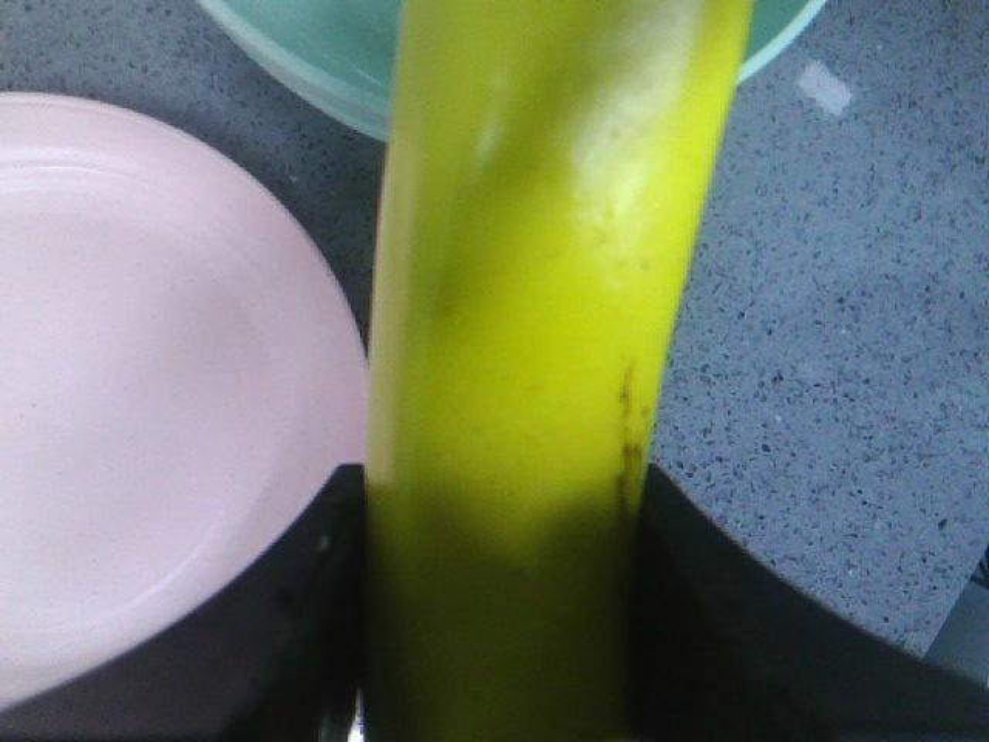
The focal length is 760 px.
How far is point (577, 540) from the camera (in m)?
0.093
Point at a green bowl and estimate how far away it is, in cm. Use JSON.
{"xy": [337, 81], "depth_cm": 16.9}
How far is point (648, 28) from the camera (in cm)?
8.5
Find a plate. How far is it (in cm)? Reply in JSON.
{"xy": [183, 370], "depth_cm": 24.1}
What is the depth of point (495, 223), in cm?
8.5
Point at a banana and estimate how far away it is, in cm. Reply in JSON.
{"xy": [558, 127], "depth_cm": 8.4}
